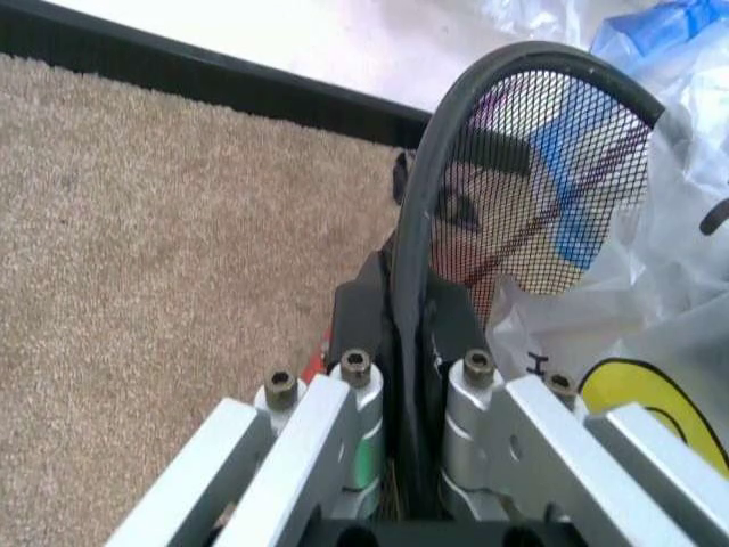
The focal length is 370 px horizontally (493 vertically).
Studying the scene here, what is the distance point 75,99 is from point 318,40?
223 mm

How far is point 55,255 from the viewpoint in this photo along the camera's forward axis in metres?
0.30

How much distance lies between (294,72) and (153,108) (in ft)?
0.46

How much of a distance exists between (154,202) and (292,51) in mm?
165

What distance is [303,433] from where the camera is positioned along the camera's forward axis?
0.07 metres

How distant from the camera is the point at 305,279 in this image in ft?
1.24

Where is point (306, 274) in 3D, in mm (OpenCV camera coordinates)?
(-56, -1, 379)

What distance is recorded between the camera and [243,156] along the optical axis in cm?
38.3

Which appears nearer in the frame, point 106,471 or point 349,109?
point 106,471

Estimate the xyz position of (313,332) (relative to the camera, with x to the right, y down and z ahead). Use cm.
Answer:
(-4.8, 4.2, 36.7)

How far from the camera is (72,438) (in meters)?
0.27

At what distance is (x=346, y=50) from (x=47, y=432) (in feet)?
1.12

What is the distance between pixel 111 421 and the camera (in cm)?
28.3

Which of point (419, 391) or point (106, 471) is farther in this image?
point (106, 471)

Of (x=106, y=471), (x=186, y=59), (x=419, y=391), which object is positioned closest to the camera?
(x=419, y=391)

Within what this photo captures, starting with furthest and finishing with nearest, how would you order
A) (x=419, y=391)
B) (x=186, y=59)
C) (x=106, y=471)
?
(x=186, y=59) > (x=106, y=471) > (x=419, y=391)

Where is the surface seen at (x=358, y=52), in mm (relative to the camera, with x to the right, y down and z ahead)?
(-4, -163, 361)

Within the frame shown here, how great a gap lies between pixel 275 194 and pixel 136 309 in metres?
0.15

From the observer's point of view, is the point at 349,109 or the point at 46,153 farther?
the point at 349,109

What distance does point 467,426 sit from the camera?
8.6 cm

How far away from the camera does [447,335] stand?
0.321ft

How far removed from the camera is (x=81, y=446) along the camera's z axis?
0.27 m

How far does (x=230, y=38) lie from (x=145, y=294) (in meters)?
0.19
